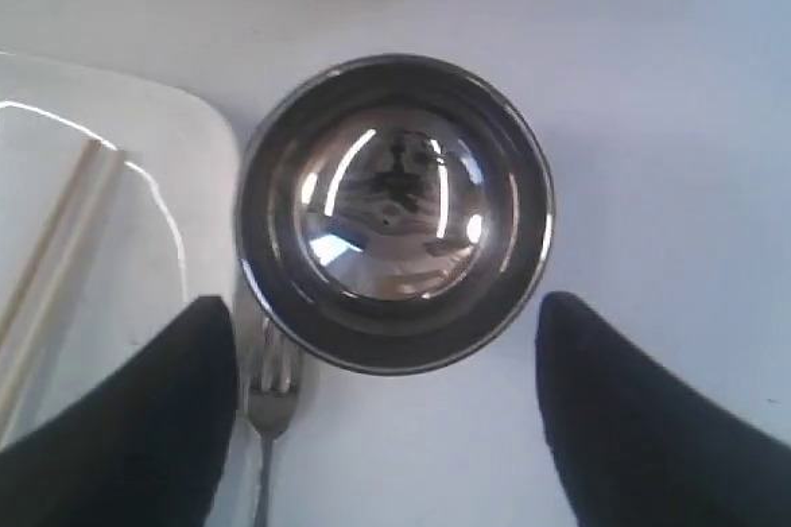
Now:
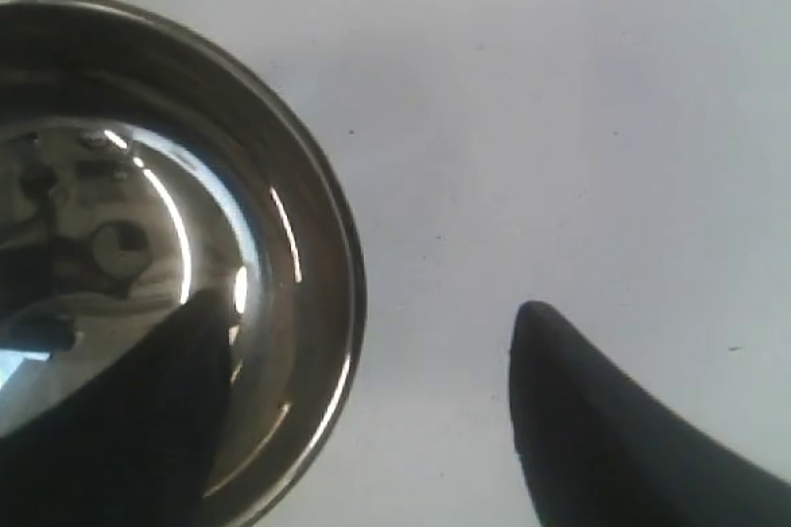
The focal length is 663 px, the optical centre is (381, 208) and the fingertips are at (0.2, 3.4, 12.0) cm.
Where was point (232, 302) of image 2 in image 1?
[466, 234]
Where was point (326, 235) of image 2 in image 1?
[538, 210]
